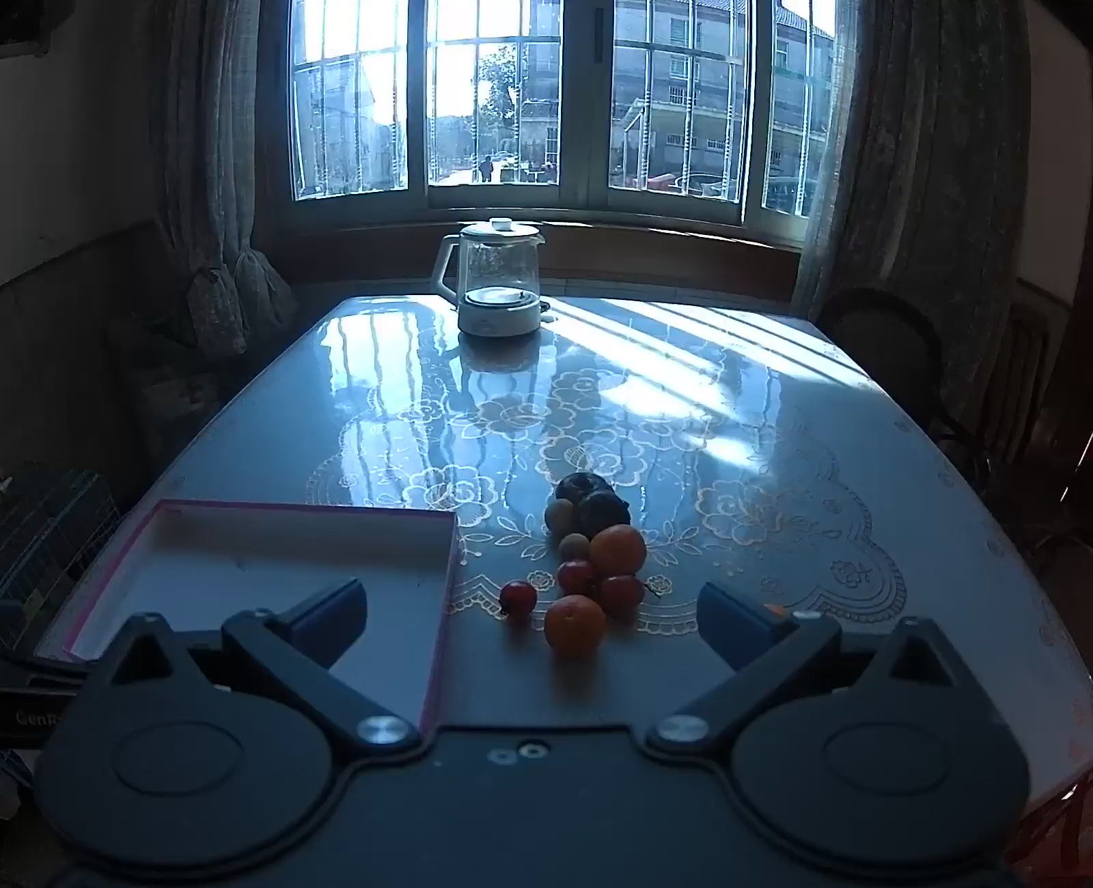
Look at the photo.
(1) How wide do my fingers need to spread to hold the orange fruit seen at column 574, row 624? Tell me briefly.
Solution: 3.8 centimeters, roughly.
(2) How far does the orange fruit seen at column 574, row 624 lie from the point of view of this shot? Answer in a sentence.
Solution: That's 30.1 centimeters.
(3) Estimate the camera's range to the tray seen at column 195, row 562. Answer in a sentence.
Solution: The tray seen at column 195, row 562 sits about 35.6 centimeters away.
